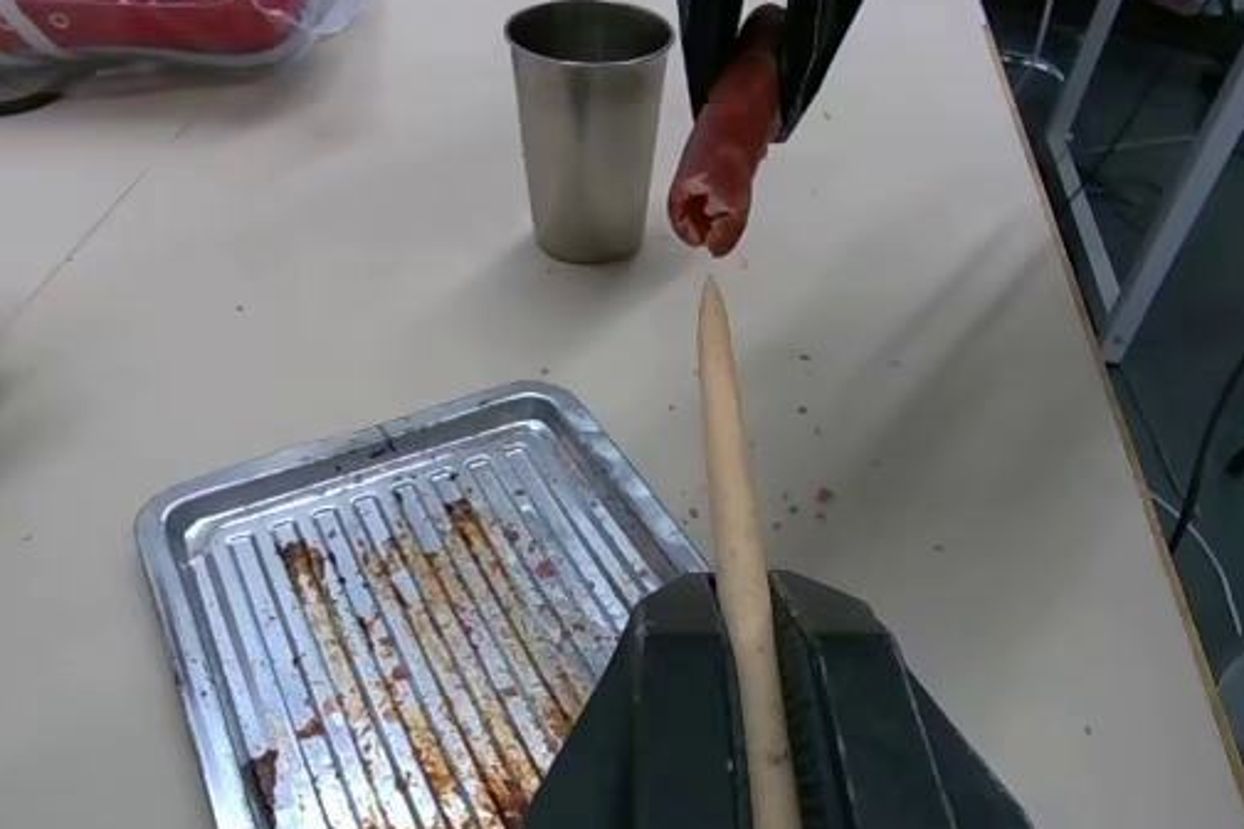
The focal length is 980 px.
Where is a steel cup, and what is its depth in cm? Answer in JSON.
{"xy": [591, 127], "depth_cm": 34.8}
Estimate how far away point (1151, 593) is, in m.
0.287
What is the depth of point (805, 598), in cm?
8.4
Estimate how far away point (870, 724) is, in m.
0.068
